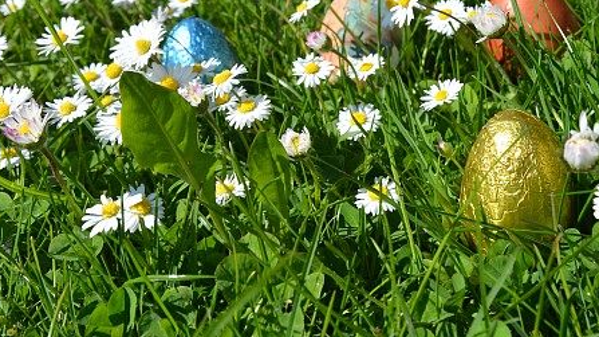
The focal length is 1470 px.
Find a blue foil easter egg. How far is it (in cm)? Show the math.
Location: (197, 46)
Edge pixels: (165, 39), (236, 57)
Size in pixels = √((236 − 165)² + (57 − 39)²) = 73 px
Physical size ≈ 2.9 cm
Distance = focal length × physical size ÷ size in pixels = 1470 × 2.9 ÷ 73 = 58.4 cm
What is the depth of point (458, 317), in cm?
45.5
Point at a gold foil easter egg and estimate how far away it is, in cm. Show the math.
Location: (516, 176)
Edge pixels: (501, 112), (531, 234)
Size in pixels = √((531 − 501)² + (234 − 112)²) = 126 px
Physical size ≈ 4.0 cm
Distance = focal length × physical size ÷ size in pixels = 1470 × 4.0 ÷ 126 = 46.7 cm
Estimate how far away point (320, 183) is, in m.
0.521
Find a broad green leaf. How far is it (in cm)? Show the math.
Location: (161, 130)
Edge pixels: (123, 74), (201, 187)
Size in pixels = √((201 − 123)² + (187 − 74)²) = 137 px
Physical size ≈ 4.5 cm
Distance = focal length × physical size ÷ size in pixels = 1470 × 4.5 ÷ 137 = 48.3 cm
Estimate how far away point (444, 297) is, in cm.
45.6
